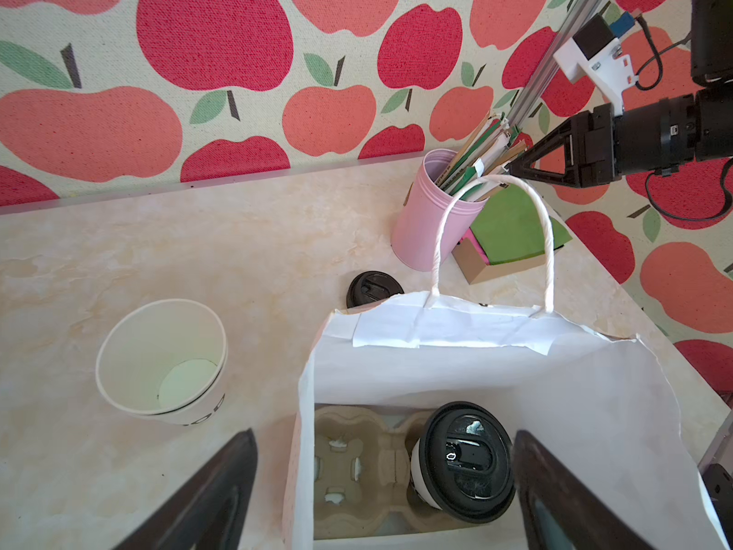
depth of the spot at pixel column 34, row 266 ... 39.3 cm
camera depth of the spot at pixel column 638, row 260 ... 66.0 cm
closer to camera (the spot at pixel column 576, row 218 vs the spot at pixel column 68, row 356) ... The spot at pixel column 68, row 356
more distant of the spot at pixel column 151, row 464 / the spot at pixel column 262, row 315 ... The spot at pixel column 262, row 315
